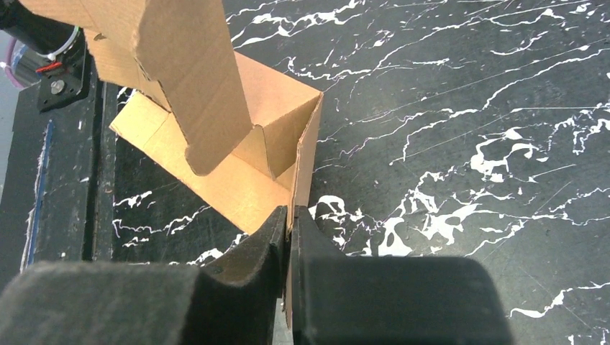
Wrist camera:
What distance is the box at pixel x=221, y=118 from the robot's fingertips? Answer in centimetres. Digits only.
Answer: 5.6
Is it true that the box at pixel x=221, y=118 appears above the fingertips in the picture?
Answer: yes
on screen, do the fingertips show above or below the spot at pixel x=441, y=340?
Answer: above
